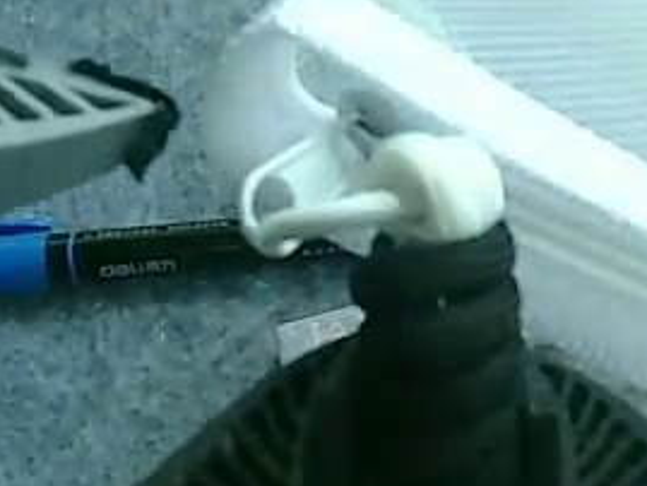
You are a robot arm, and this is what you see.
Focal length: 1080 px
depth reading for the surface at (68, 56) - 26.0 centimeters
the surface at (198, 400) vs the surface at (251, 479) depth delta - 12.7 centimeters
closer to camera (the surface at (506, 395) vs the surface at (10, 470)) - the surface at (506, 395)
